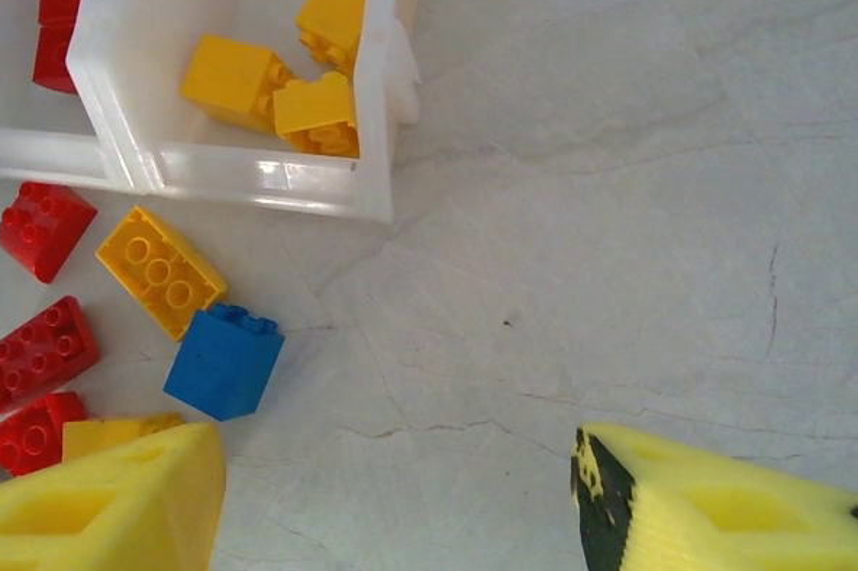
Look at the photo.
1. What 3D move, in the hand's own frame, puts the fingertips on the yellow brick at pixel (231, 80), in inches? Answer in JSON. Positive means right and down and forward.
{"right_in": -2.9, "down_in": -0.9, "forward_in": 7.7}
2. What lateral offset do the fingertips have to make up to be aligned with the yellow lego at pixel (157, 265), in inches? Answer in JSON. Count right as positive.
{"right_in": -4.4}
3. How far ahead, along the approach direction, is the yellow lego at pixel (157, 265) from the gripper fingers, in inches? Answer in JSON.
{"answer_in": 6.6}
4. Depth of the blue brick at pixel (228, 352) from the viewer, in inches? Answer in JSON.
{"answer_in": 9.5}
